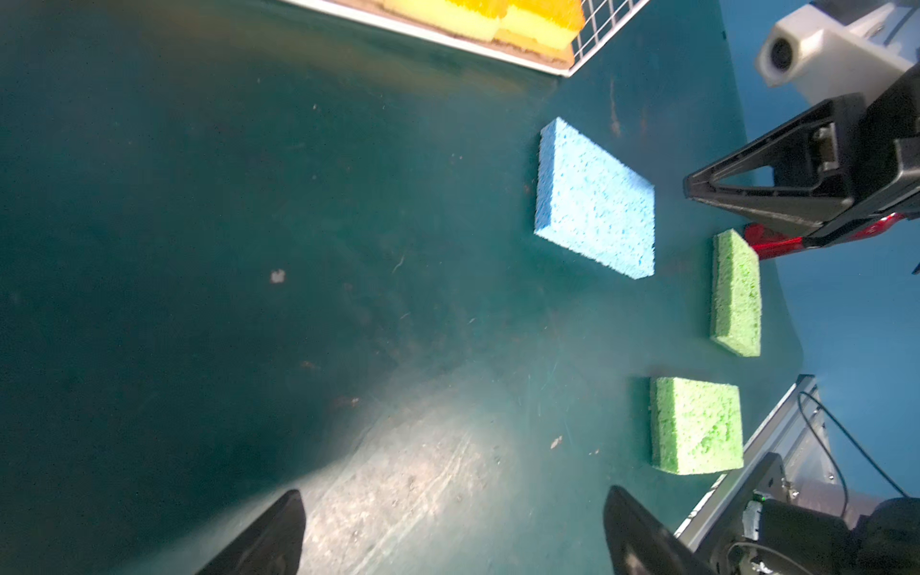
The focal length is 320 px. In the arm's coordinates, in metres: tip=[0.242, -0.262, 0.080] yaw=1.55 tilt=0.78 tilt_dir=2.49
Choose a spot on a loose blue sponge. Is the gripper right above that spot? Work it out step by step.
Loose blue sponge: at (594, 199)
Going straight down, the gripper lands at: (374, 452)
Gap right in the picture ≈ 0.151 m
Gap up in the picture ≈ 0.148 m
Picture right, in the arm's axes = (cos(yaw), sin(yaw)) = (cos(1.55), sin(1.55)) = (0.021, 1.000)
Picture up, in the arm's axes = (-sin(yaw), cos(yaw)) = (-1.000, 0.021)
Move = gap right × picture right + gap up × picture up = 0.151 × (0.021, 1.000) + 0.148 × (-1.000, 0.021) = (-0.145, 0.154) m
Target = tip + move = (0.242, -0.262) + (-0.145, 0.154) = (0.097, -0.108) m
Length of the move = √((-0.145)² + 0.154²) = 0.212 m
Lined up (within 0.02 m)? 0.212 ≥ 0.02, so no
